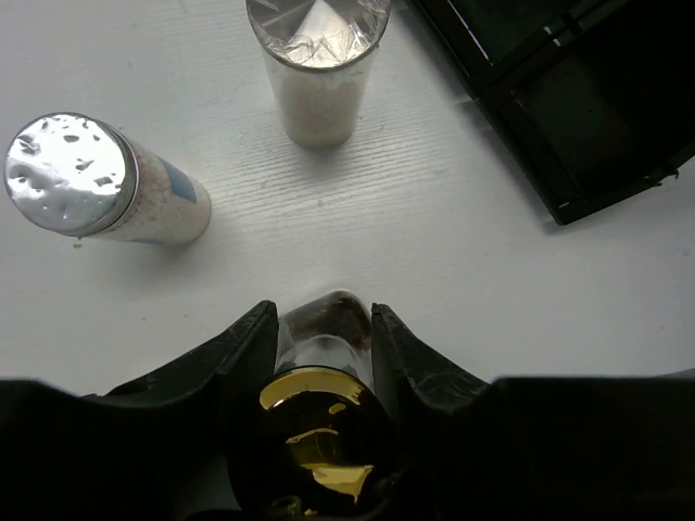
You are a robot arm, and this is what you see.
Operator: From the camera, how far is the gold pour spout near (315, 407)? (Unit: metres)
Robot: 0.099 metres
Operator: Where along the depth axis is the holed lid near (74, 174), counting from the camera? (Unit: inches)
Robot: 7.7 inches
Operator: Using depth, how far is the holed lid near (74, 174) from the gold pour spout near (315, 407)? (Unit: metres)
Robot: 0.170 metres
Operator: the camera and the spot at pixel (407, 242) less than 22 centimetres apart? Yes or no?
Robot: No
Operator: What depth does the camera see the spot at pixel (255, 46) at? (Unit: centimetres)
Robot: 34.8 centimetres
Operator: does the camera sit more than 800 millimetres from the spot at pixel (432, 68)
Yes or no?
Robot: No
